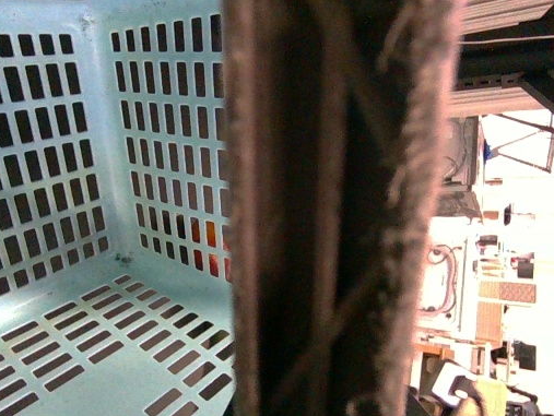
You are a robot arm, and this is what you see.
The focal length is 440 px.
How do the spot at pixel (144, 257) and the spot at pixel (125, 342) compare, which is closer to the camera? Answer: spot at pixel (125, 342)
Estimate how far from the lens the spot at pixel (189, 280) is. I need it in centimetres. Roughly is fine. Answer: 34
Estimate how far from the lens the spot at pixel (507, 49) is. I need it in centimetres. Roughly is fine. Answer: 77
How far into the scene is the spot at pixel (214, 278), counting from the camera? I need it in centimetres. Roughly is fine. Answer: 33
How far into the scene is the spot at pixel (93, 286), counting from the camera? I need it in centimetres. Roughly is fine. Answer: 34
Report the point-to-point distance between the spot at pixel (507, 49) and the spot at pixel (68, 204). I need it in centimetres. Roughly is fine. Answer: 76
